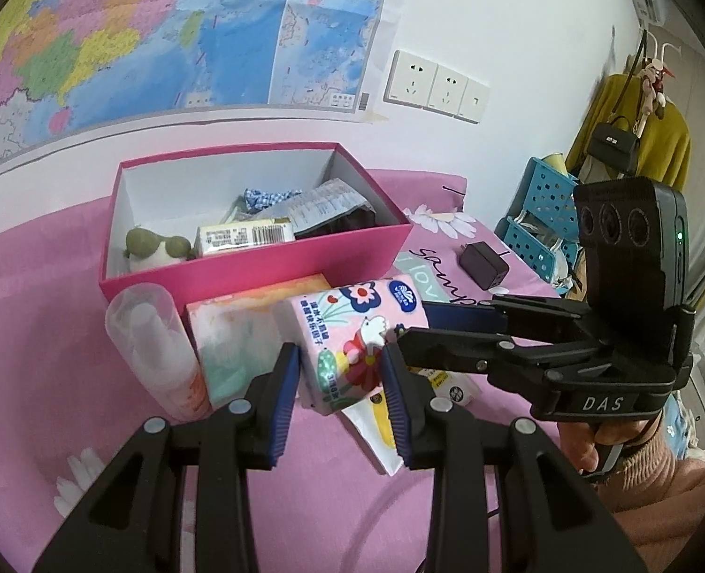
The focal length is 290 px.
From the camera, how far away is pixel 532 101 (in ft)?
1.657

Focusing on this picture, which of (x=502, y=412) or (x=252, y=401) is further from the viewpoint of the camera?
(x=502, y=412)

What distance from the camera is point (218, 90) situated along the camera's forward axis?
25.5 centimetres

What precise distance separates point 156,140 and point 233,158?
106 millimetres

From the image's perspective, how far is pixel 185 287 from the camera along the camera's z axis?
0.187 m

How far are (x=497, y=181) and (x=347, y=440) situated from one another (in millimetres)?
729

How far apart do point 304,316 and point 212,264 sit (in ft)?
0.362

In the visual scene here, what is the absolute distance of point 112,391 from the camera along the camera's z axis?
17.0cm

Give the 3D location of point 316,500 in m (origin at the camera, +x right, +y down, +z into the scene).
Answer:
(-0.024, 0.156, 0.167)

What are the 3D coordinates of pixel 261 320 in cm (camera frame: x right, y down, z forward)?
(-6.6, 2.5, 20.2)

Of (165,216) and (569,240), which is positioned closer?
(165,216)

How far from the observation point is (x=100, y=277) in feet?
0.469

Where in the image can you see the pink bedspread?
(46, 360)

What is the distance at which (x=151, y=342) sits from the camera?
124 mm

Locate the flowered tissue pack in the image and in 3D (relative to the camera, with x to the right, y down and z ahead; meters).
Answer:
(351, 340), at (0.000, 0.023, 0.119)

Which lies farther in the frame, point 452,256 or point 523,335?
point 452,256

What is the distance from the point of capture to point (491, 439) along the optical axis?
68 millimetres

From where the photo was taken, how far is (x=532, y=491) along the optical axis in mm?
44

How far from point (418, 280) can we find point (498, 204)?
0.582m
